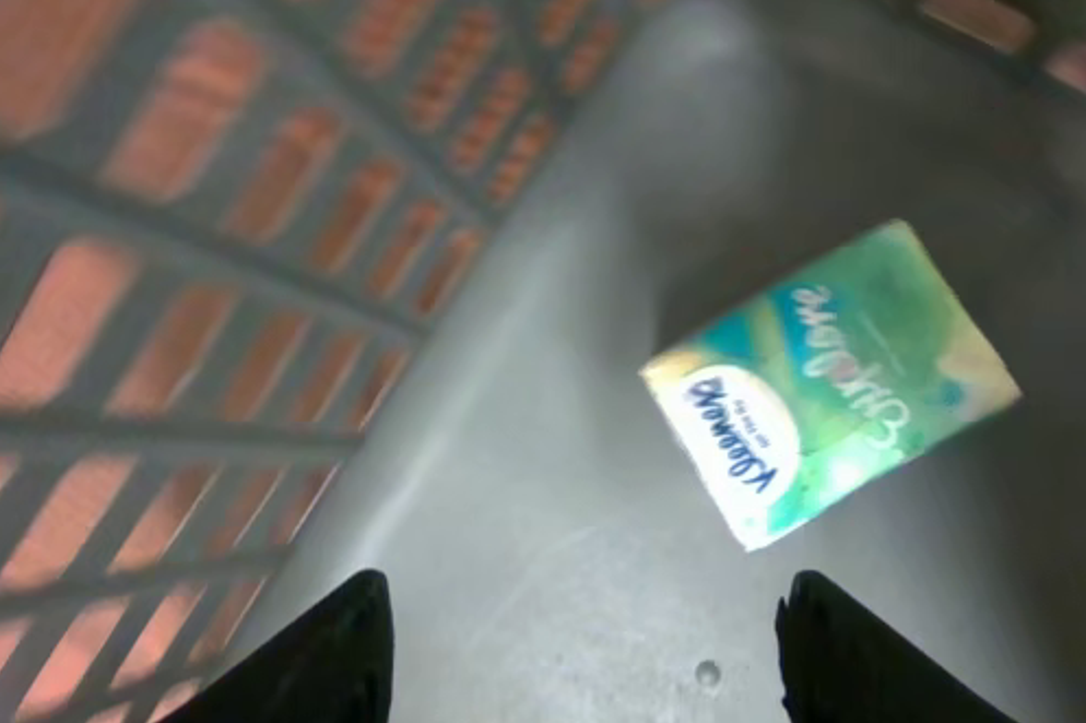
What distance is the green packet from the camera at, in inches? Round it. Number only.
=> 6
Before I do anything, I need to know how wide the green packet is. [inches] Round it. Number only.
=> 2
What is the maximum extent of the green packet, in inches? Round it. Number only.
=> 3
